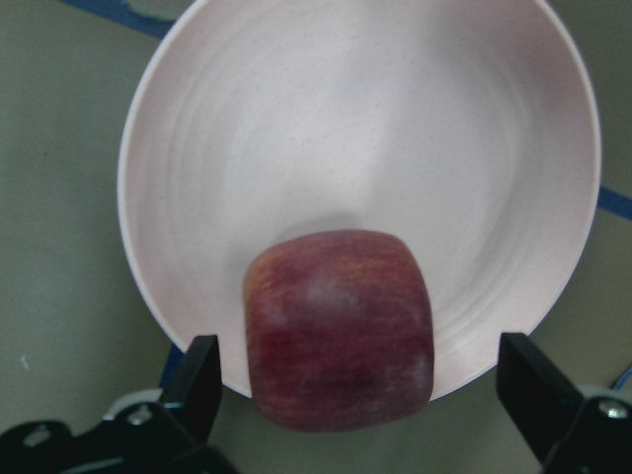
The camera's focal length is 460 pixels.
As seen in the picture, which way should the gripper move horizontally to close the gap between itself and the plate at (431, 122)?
right

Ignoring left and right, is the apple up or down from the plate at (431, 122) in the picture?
down

